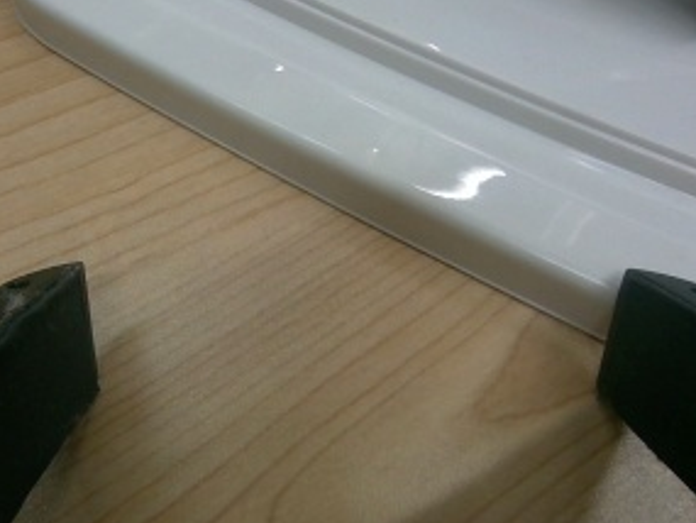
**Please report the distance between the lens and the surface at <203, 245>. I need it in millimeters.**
110 millimeters

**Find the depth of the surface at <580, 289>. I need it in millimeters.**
91 millimeters

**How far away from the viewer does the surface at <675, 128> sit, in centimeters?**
12.1 centimeters

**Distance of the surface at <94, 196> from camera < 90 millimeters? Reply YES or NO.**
NO

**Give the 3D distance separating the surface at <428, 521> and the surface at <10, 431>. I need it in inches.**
2.6 inches

